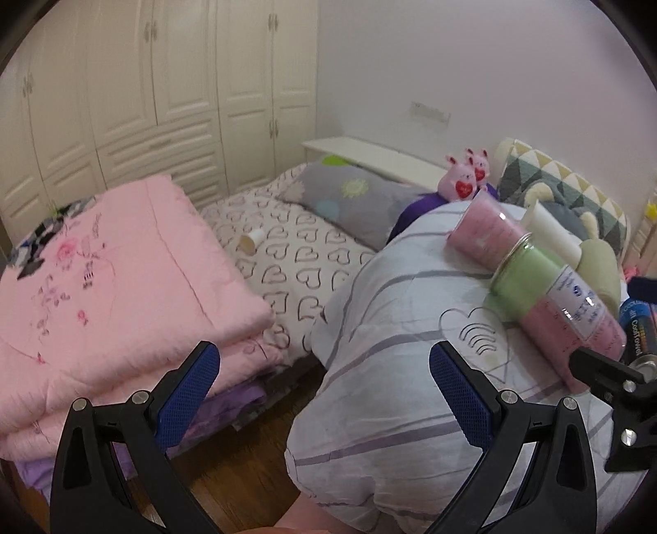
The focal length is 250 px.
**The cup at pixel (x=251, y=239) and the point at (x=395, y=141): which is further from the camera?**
The point at (x=395, y=141), it's more distant.

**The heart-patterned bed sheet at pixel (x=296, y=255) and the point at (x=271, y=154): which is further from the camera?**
The point at (x=271, y=154), it's more distant.

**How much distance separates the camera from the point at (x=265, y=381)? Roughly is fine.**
56 cm, roughly.

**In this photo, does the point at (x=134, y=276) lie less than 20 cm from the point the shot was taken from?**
Nope

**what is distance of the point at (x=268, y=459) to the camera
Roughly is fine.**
About 60 cm from the camera.

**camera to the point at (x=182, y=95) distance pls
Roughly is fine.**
About 102 cm.

